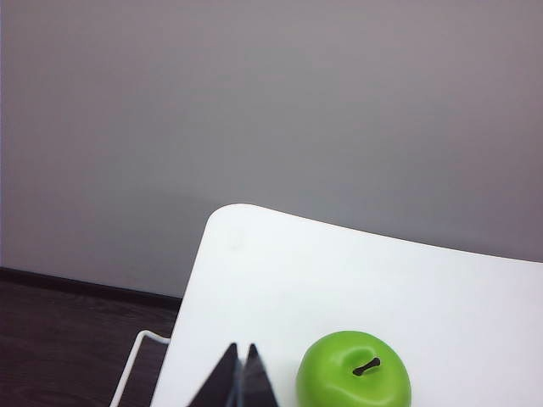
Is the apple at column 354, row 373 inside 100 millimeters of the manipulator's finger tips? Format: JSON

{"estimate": false}

